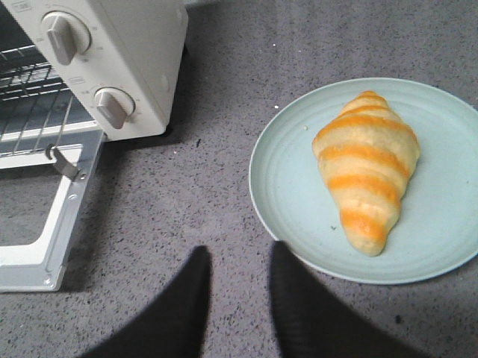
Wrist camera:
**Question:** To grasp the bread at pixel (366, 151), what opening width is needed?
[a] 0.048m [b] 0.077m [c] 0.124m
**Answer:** [b]

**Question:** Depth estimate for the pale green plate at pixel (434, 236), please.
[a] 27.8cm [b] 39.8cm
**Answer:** [a]

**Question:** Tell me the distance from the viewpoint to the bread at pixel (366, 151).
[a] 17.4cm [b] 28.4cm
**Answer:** [b]

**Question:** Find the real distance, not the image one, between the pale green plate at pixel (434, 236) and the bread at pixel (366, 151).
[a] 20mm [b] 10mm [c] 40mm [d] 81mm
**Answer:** [d]

